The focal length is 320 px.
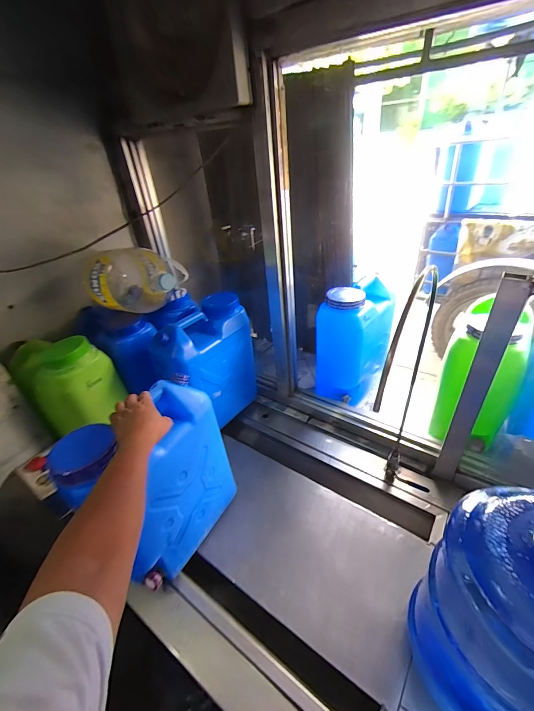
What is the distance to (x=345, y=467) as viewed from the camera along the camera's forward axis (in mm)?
983

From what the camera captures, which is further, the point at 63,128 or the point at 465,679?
the point at 63,128

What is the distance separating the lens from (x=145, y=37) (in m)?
0.804

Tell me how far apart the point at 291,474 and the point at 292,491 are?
0.059 m

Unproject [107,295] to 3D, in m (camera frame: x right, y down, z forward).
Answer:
(-0.475, -0.178, 0.954)

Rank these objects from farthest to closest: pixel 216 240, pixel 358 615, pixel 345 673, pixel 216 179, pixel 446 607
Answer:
1. pixel 216 240
2. pixel 216 179
3. pixel 358 615
4. pixel 345 673
5. pixel 446 607

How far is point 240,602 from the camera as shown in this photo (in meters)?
0.748

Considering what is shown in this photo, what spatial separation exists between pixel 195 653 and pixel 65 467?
0.486m

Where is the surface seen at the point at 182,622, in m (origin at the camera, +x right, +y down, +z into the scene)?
(-0.183, 0.580, 0.695)

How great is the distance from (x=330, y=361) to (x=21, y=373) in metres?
0.915

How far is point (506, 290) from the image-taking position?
57.8 centimetres

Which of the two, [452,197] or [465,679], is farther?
[452,197]

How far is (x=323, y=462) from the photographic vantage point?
1006 mm

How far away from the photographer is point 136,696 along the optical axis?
2.463ft

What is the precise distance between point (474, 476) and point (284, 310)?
698 millimetres

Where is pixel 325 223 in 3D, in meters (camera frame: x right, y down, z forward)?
(0.209, -0.475, 1.149)

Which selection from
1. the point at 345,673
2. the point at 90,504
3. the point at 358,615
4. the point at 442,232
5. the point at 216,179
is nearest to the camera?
the point at 90,504

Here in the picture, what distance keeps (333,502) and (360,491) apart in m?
0.124

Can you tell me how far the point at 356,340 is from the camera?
100.5cm

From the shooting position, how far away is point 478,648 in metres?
0.468

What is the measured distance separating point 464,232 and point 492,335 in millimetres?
1273

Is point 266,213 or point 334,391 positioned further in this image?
point 334,391

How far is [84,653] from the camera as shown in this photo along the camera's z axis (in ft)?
0.824
